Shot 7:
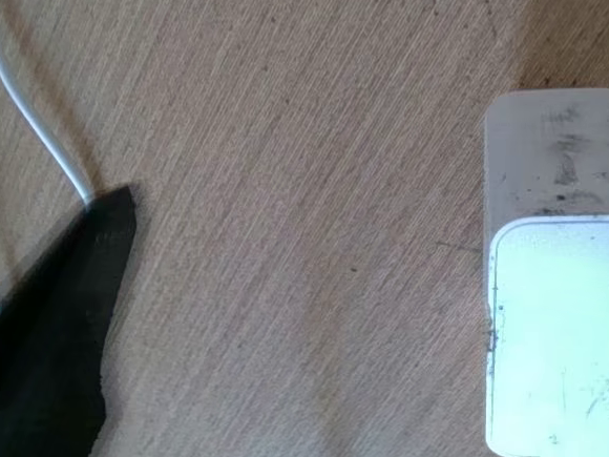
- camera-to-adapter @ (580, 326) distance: 4.2 inches
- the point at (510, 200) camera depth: 4.1 inches
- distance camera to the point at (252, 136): 6.6 inches
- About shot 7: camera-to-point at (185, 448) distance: 7.9 inches
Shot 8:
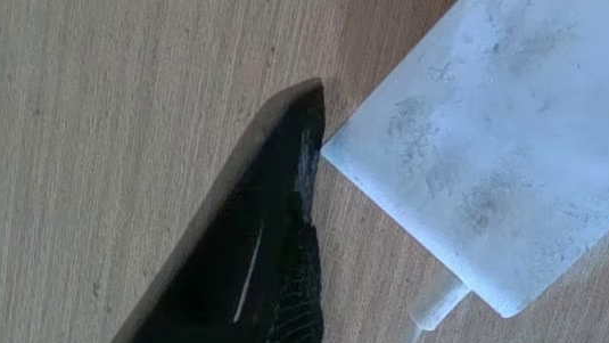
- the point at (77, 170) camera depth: 7.2 inches
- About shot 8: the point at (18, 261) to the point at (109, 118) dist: 1.6 inches
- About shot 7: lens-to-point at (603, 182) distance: 4.1 inches
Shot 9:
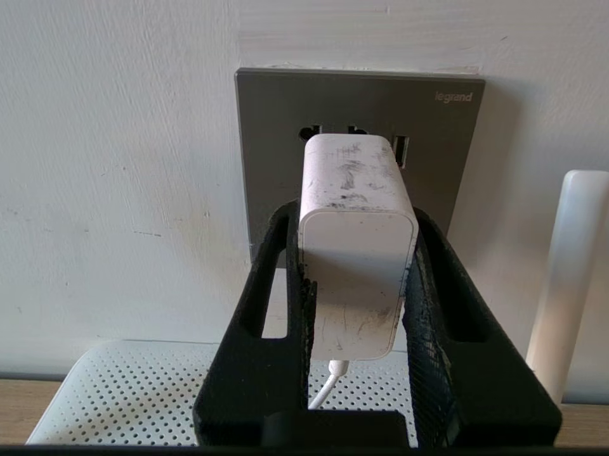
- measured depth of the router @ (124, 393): 8.8 inches
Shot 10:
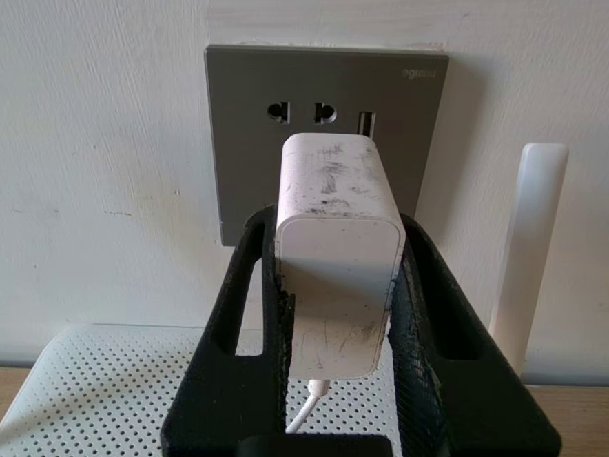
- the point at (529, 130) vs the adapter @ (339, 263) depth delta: 3.6 inches
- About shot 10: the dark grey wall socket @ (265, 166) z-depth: 7.6 inches
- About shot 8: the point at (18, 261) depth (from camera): 7.5 inches
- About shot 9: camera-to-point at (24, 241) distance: 8.5 inches
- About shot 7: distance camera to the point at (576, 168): 4.3 inches
